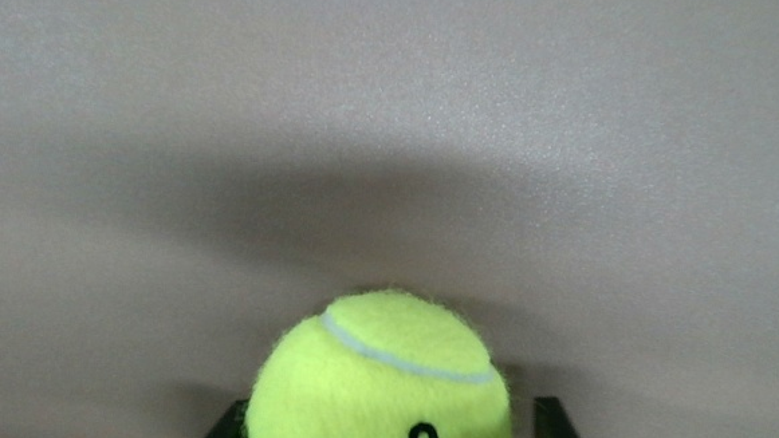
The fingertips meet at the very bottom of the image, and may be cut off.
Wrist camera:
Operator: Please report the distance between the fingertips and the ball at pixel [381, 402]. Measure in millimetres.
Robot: It measures 59 millimeters.
